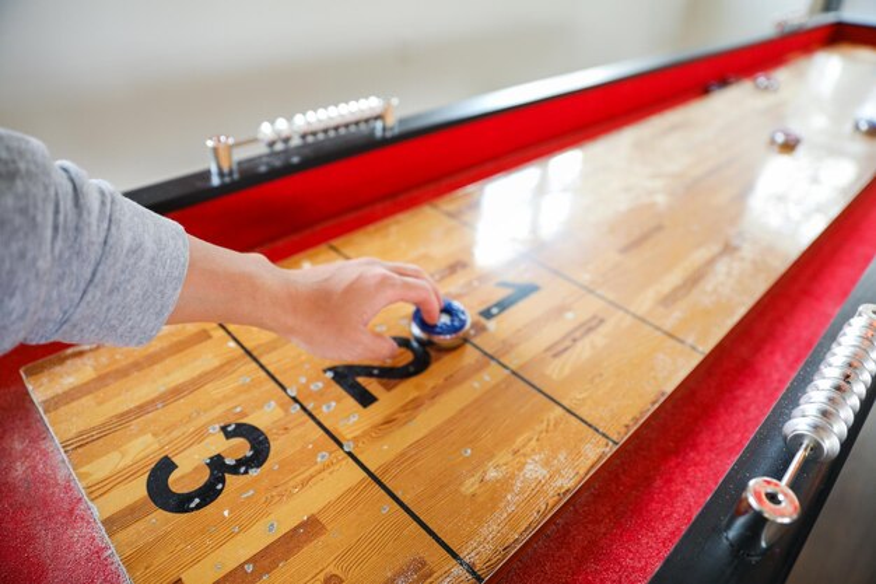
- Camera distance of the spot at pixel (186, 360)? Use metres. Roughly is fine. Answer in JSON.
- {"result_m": 0.65}
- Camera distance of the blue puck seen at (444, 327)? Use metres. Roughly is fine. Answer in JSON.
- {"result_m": 0.68}
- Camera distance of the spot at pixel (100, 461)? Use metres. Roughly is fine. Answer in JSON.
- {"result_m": 0.56}
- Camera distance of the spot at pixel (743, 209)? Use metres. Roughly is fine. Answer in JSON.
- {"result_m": 0.95}
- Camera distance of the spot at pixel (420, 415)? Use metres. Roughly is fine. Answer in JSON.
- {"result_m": 0.61}
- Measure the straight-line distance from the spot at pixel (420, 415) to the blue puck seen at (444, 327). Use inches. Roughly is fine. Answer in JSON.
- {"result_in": 4}
